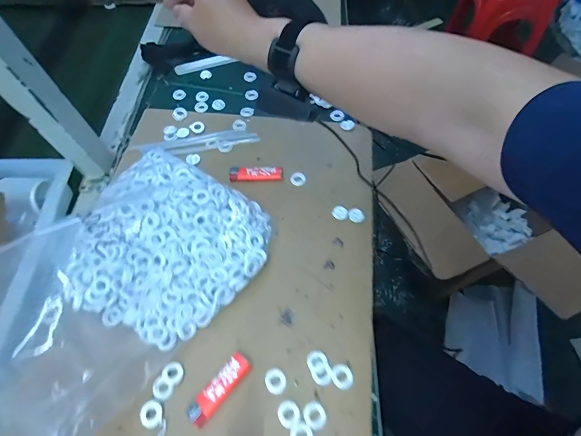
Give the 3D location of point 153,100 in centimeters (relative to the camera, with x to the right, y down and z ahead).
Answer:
(-25.8, -22.1, 60.2)

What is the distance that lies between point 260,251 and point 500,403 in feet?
1.430

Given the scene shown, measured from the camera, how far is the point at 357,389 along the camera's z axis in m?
0.360

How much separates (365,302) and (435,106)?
0.812ft

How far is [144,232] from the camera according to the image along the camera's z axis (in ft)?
1.374

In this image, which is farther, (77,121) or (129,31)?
(129,31)

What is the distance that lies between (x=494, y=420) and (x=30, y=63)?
77.8cm

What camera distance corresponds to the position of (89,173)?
1.687 ft

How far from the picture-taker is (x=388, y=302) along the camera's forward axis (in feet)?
3.689

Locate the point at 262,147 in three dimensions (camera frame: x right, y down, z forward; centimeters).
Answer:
(-4.6, -11.6, 52.7)

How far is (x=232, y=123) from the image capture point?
1.834ft

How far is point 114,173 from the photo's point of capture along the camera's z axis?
52.1 cm

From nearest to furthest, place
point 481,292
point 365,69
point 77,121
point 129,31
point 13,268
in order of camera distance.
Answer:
point 365,69 < point 13,268 < point 77,121 < point 129,31 < point 481,292

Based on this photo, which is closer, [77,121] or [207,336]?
[207,336]

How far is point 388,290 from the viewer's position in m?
1.140

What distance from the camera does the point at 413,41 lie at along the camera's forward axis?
0.909ft

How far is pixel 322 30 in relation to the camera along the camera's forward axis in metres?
0.309

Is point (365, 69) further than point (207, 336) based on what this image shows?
No

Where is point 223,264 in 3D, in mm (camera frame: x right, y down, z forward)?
(-83, 58, 394)

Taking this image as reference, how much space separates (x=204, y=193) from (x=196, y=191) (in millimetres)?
11

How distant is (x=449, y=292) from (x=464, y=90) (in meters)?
1.012

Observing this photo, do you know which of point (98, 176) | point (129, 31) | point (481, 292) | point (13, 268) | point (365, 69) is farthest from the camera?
point (481, 292)

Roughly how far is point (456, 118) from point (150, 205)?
37.3cm
